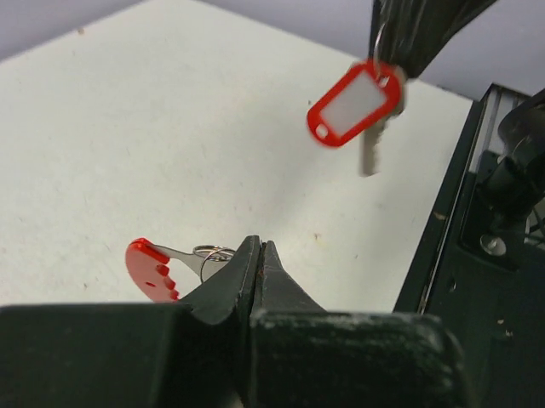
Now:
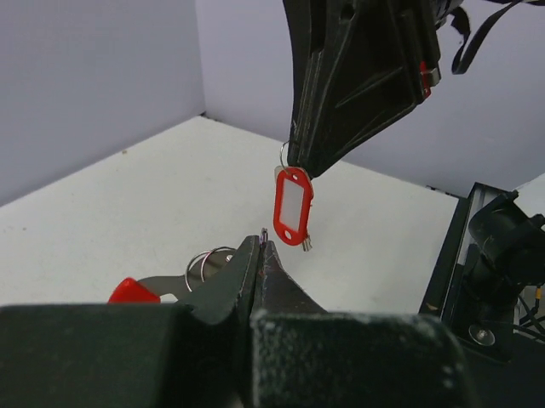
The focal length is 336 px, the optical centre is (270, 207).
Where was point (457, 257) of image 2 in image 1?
[468, 165]
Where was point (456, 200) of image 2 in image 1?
[469, 102]
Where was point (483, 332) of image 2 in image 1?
[494, 242]
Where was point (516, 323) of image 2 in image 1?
[527, 232]
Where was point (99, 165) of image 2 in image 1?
[49, 46]
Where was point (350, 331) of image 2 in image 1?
on the gripper
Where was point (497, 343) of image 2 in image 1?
[508, 253]
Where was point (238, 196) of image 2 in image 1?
[225, 90]
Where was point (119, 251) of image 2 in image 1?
[85, 150]
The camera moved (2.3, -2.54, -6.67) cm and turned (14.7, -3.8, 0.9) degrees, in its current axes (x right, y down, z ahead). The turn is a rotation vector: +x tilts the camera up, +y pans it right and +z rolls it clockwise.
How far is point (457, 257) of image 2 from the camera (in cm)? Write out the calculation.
In image 1: (468, 165)
Lens distortion: small
Corrected for the turn = (468, 165) rotated by (-14.7, 3.8, -0.9) degrees = (499, 248)
Shift in x = 499 − 457 = 42 px
Pixels from centre = 499 − 270 = 229 px
Depth = (focal length × move right − pixels from centre × move ahead) / shift = (336 × 2.3 − 229 × (-6.67)) / 42 = (772.8 − (-1527.43)) / 42 = 2300.23 / 42 = 54.8 cm
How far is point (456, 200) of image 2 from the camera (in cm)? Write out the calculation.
In image 1: (469, 102)
Lens distortion: small
Corrected for the turn = (469, 102) rotated by (-14.7, 3.8, -0.9) degrees = (489, 186)
Shift in x = 489 − 456 = 33 px
Pixels from centre = 489 − 270 = 219 px
Depth = (focal length × move right − pixels from centre × move ahead) / shift = (336 × 2.3 − 219 × (-6.67)) / 33 = (772.8 − (-1460.73)) / 33 = 2233.53 / 33 = 67.7 cm
